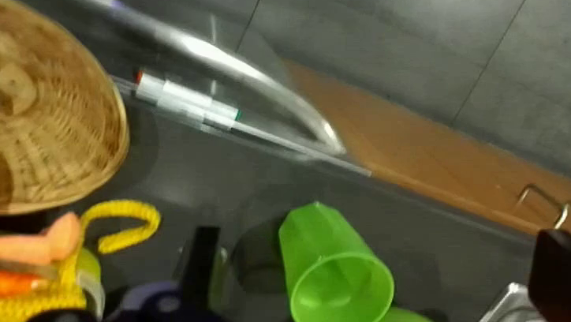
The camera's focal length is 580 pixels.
What distance is the wicker basket at pixel (57, 120) from the camera at? Roughly is fine.
17 inches
what depth is the surface at (25, 252) at
Roughly is fine.
15 inches
The surface at (33, 220) and the surface at (259, 53): how much farther off is the second one? Roughly is fine.
28 inches
Camera distance of the surface at (286, 228)? Roughly is fine.
22 inches
What's the range from the camera to the surface at (210, 178)? Roughly is fine.
21 inches
